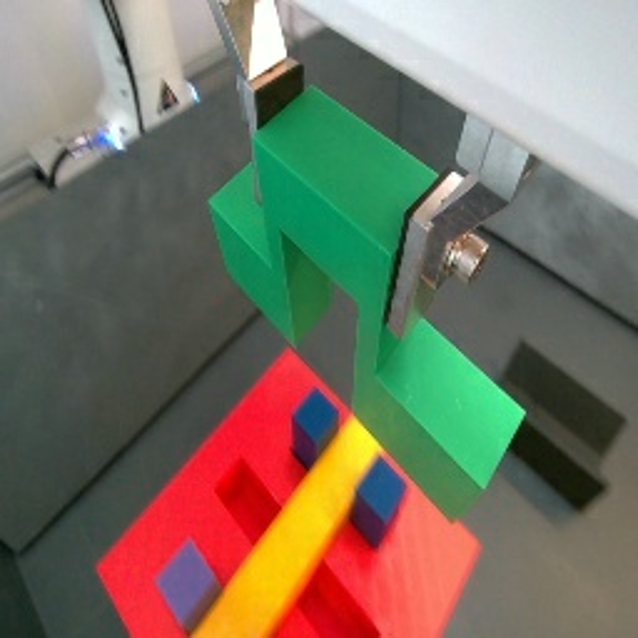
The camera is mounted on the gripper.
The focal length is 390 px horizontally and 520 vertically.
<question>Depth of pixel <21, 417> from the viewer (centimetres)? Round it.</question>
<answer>Maybe 37 cm.</answer>
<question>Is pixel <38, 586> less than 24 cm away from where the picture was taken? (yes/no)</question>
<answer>no</answer>
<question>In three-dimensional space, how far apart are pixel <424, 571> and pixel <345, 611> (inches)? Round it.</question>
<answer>Roughly 3 in in a straight line.</answer>
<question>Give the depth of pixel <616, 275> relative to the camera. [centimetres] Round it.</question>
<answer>The camera is 52 cm from pixel <616, 275>.</answer>
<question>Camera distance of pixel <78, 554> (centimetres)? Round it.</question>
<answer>I'd estimate 38 cm.</answer>
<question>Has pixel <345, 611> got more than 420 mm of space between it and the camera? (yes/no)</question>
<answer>no</answer>
